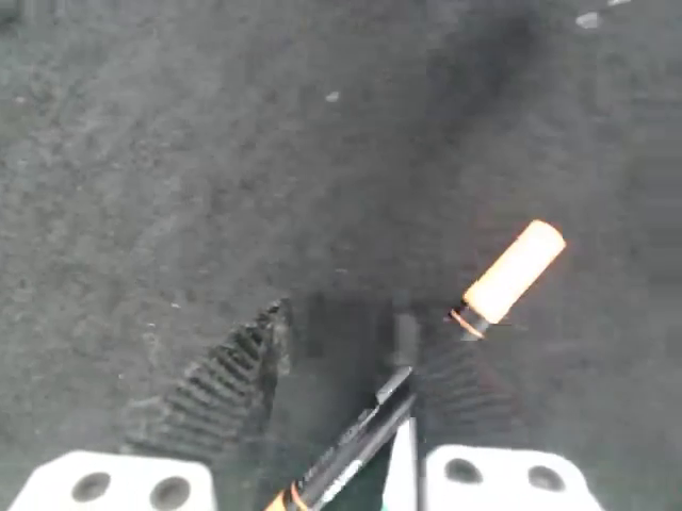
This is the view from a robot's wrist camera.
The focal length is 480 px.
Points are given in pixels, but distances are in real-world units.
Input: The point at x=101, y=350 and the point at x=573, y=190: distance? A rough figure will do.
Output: About 13 centimeters apart.
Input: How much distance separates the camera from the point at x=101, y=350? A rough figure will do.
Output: That's 13 centimeters.
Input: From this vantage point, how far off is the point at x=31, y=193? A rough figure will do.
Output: 12 centimeters, roughly.
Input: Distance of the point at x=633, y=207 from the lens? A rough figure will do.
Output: Estimated at 12 centimeters.
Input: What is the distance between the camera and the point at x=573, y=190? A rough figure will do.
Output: 12 centimeters from the camera.
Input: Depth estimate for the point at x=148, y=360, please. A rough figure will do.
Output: The camera is 13 centimeters from the point at x=148, y=360.
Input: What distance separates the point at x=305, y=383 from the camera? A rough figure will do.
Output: About 13 centimeters.
